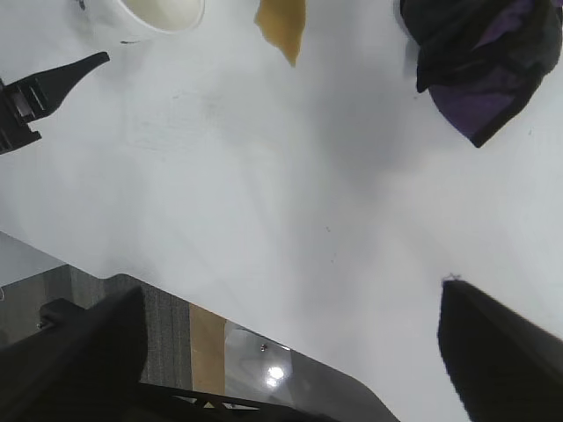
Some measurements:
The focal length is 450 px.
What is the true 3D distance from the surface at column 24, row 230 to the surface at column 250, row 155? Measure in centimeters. 39.5 centimeters
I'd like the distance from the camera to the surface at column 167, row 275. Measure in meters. 0.474 meters
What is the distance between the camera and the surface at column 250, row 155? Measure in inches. 15.5 inches
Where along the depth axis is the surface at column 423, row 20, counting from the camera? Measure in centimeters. 25.9 centimeters
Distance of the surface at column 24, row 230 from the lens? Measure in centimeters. 61.1 centimeters
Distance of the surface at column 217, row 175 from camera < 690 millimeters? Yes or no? yes
